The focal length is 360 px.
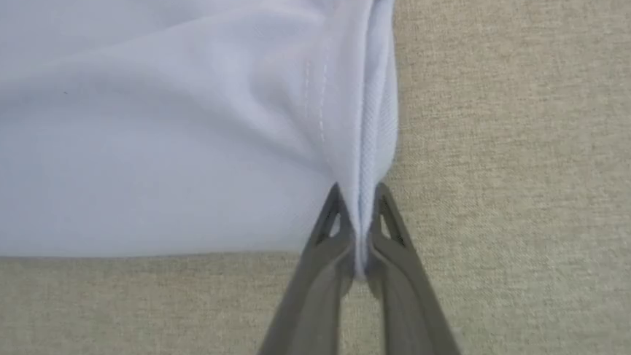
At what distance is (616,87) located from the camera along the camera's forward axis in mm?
134

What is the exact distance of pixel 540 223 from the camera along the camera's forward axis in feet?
0.445

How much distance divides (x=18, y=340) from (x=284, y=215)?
0.152 m

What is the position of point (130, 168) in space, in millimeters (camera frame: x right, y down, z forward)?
(-85, -5, 174)

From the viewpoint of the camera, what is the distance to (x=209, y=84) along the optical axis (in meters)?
0.155

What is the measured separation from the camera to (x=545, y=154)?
137 millimetres

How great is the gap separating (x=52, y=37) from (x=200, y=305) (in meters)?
0.155

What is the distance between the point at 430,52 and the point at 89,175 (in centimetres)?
16.7

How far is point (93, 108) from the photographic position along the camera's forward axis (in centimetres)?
17.8

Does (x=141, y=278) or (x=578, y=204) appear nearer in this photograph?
(x=578, y=204)

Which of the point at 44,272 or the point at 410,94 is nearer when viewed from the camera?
the point at 410,94

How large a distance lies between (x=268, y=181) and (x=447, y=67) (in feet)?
0.299

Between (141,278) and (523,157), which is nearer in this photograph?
(523,157)

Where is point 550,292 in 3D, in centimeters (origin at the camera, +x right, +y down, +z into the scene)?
(9.0, 4.5, 13.3)

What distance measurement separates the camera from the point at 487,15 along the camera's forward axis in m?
0.148

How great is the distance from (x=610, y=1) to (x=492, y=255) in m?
0.120

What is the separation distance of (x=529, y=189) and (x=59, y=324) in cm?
22.2

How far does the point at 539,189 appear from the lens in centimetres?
13.7

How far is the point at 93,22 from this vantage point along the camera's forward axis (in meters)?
0.184

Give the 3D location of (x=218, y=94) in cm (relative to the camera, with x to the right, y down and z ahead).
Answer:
(-4.0, -3.5, 15.4)

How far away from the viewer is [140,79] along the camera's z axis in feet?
0.537
